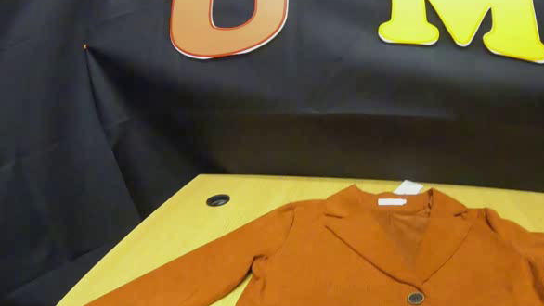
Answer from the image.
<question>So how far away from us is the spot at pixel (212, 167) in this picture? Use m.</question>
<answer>0.764 meters</answer>
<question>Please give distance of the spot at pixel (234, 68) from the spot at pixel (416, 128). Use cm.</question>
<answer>39.2 centimeters</answer>
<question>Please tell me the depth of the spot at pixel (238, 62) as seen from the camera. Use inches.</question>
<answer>23.6 inches</answer>
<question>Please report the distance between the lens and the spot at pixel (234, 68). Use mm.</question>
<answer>608 millimeters</answer>
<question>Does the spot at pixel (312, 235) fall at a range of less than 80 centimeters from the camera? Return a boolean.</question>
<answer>true</answer>
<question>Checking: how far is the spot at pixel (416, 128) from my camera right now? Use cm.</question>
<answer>53.1 centimeters</answer>
